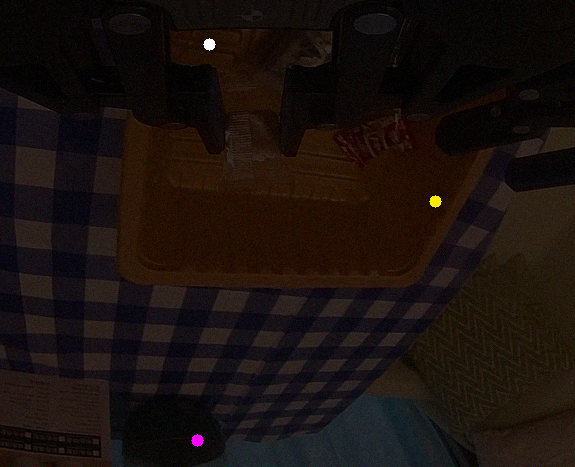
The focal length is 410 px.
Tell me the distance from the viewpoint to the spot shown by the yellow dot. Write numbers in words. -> eleven inches
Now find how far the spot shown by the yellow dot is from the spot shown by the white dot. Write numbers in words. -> seven inches
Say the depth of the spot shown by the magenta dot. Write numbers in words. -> seventeen inches
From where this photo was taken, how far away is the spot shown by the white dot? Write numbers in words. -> eight inches
